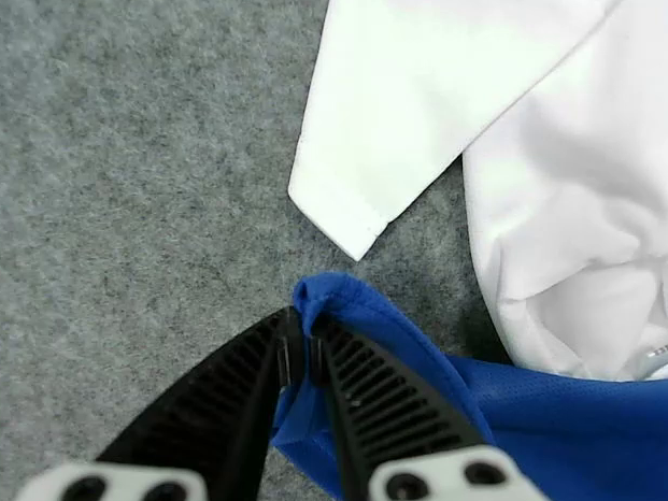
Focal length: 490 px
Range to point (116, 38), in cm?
~15.6cm.
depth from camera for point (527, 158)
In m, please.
~0.152m.
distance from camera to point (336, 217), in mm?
~160mm.
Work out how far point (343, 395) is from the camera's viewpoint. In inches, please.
~3.8in.
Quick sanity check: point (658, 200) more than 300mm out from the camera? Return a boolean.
False
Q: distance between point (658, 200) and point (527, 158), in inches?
~1.5in.
